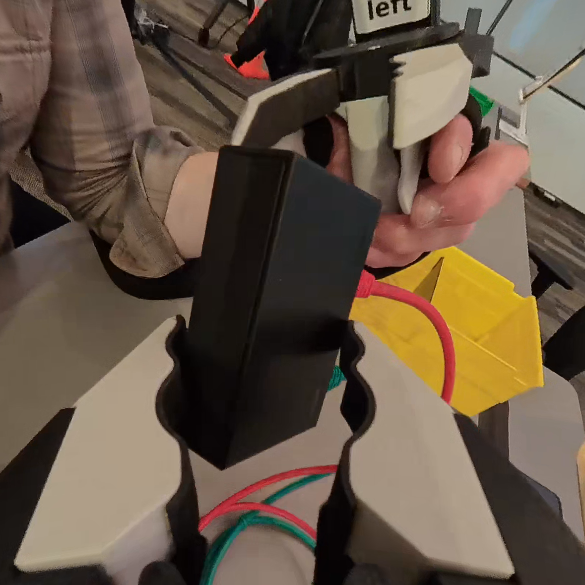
Of the spot at pixel (478, 382) and the black switch at pixel (265, 297), the one in front from the camera's view is the black switch at pixel (265, 297).
For the spot at pixel (89, 329) versus the spot at pixel (356, 355), the deeper object is the spot at pixel (89, 329).
Taking the spot at pixel (446, 186) as the reference, the spot at pixel (501, 30) is farther away by 410 centimeters.
The estimated depth of the spot at pixel (553, 45) from the camera is 430 centimeters.
Along the camera's viewing axis, the spot at pixel (308, 545) is 32 centimeters out.
